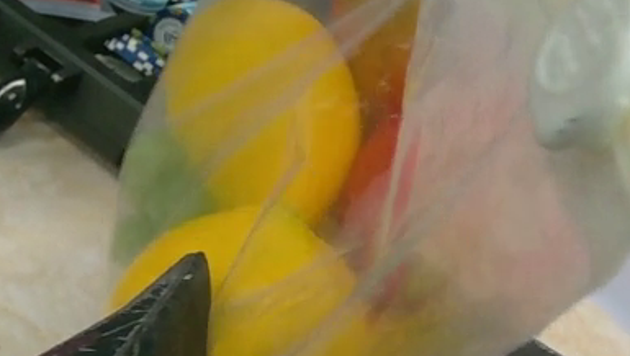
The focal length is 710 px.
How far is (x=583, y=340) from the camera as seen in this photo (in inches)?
21.83

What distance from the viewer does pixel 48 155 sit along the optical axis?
41.1 cm

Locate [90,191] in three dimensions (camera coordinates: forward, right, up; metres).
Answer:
(0.406, -0.128, -0.008)

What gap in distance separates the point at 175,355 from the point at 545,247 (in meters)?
0.06

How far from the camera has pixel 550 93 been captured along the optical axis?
3.10 inches

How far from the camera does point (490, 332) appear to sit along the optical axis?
0.296 ft

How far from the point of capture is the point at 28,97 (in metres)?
0.39

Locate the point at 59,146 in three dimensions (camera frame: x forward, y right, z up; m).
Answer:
(0.422, -0.152, 0.019)

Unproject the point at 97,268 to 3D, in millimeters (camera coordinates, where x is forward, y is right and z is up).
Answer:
(366, -112, -47)

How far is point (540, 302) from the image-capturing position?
83 mm

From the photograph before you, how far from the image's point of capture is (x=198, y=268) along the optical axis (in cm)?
13.4

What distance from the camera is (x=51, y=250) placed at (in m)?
0.36

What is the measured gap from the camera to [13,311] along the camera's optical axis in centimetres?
32.2

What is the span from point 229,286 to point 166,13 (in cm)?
37.3
